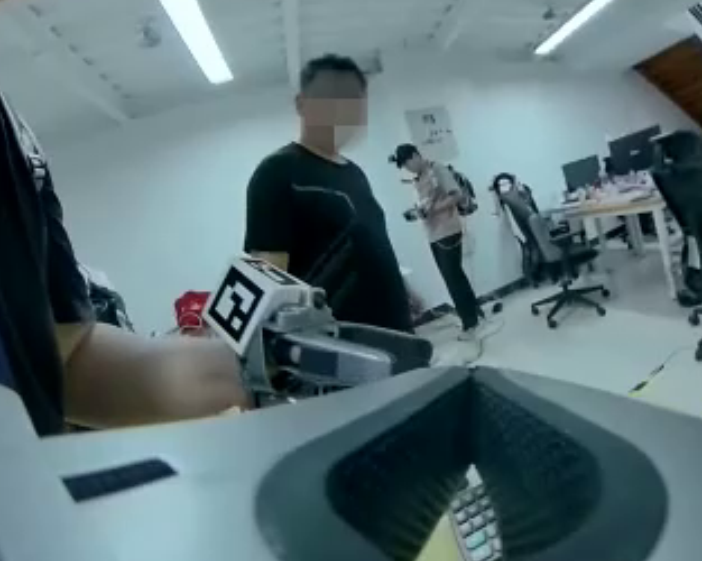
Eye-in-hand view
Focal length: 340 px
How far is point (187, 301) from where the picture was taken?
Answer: 307.7 cm.
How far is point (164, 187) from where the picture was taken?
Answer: 320.6 cm.
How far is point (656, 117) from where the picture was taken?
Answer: 332.3 cm.
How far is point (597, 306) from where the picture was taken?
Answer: 200.0 cm.
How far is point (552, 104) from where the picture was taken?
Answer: 323.7 cm.
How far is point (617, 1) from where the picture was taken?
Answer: 200.5 cm.
